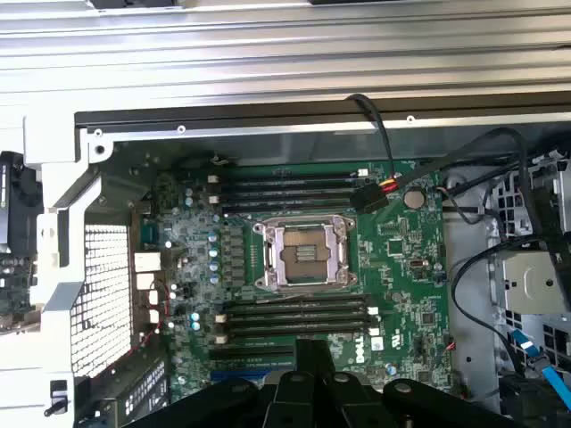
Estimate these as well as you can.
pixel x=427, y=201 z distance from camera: 36 cm.
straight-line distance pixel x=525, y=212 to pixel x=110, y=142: 35 cm.
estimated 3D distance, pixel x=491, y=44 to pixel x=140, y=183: 40 cm.
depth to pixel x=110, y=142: 21 cm.
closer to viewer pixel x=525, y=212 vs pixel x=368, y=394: Pixel x=368, y=394.
